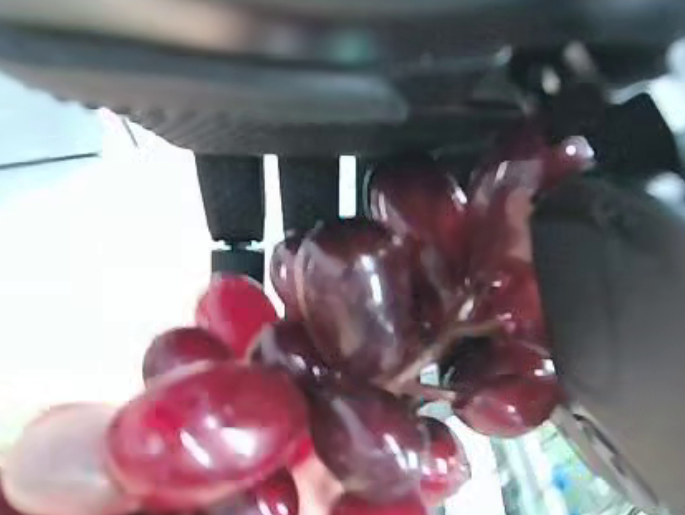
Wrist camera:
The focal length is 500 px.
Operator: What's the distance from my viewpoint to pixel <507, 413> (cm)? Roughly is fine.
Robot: 8 cm
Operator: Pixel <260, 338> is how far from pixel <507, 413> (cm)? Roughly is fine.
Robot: 4 cm
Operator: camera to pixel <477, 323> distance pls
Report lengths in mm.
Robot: 85 mm
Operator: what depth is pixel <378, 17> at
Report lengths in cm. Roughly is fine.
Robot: 5 cm
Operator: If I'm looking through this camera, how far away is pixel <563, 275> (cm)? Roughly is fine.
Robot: 8 cm
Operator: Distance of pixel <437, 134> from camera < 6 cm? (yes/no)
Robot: No
